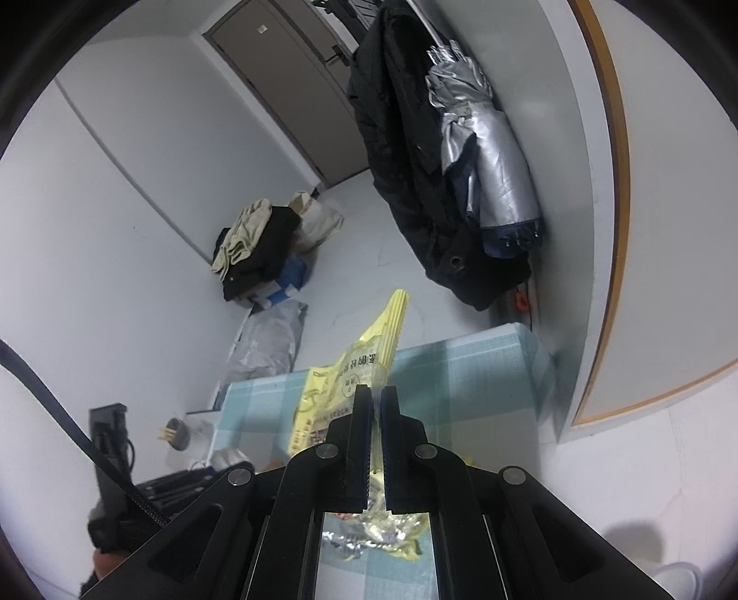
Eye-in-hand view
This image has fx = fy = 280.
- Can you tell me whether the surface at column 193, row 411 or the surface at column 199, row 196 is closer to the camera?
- The surface at column 193, row 411
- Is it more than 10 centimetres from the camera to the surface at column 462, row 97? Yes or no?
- Yes
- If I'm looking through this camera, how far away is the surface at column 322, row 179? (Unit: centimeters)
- Approximately 225.7 centimetres
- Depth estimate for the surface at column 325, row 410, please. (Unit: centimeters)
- Approximately 17.6 centimetres
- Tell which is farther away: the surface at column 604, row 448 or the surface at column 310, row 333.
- The surface at column 310, row 333
